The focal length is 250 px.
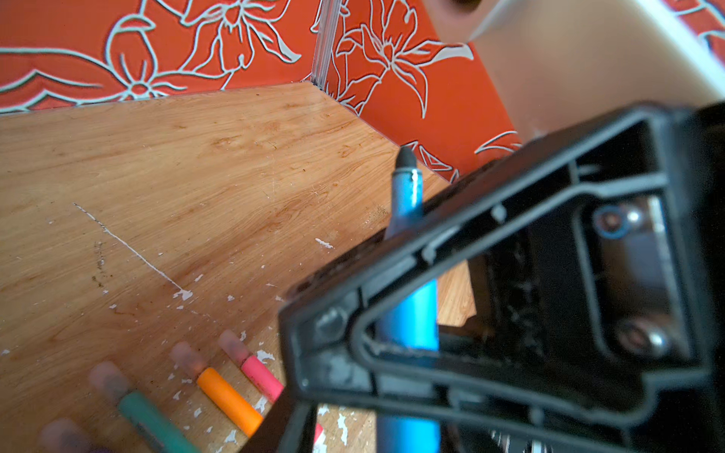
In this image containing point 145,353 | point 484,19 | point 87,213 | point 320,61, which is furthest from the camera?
point 320,61

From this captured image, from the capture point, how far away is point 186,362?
230 millimetres

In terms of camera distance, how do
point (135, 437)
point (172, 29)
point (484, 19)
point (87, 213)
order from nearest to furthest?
point (484, 19)
point (135, 437)
point (87, 213)
point (172, 29)

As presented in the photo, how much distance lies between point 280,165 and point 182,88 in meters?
0.28

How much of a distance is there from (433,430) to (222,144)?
500mm

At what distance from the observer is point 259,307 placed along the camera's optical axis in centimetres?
29.2

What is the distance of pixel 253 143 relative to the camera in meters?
0.48

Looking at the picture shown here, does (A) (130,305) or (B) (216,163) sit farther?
(B) (216,163)

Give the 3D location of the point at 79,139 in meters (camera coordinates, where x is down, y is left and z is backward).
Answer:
(-0.102, 0.404, -0.354)

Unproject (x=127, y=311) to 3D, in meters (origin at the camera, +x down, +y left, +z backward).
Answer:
(0.085, 0.236, -0.248)

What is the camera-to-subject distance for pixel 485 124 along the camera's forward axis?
612mm

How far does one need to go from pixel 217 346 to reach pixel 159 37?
0.51m

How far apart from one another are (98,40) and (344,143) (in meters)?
0.42

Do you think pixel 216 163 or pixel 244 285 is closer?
pixel 244 285

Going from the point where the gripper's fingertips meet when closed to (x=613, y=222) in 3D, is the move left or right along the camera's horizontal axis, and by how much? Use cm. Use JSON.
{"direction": "right", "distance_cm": 5.0}

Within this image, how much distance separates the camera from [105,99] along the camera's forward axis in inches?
17.29

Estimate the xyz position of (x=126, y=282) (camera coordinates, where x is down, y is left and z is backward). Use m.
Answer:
(0.062, 0.251, -0.263)

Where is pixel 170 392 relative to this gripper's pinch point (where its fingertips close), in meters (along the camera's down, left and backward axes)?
(0.091, 0.172, -0.127)

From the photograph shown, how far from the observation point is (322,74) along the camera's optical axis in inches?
31.19

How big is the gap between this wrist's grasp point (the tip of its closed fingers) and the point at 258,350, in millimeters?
219

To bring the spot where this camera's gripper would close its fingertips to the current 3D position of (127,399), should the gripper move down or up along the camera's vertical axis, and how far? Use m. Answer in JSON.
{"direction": "down", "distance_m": 0.084}

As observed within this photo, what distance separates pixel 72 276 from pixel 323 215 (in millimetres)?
281

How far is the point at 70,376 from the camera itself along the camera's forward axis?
0.682 feet

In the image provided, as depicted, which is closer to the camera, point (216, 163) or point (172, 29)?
point (216, 163)

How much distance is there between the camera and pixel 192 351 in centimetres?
23.7

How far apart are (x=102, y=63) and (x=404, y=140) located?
634mm

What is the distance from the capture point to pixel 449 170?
2.319 ft
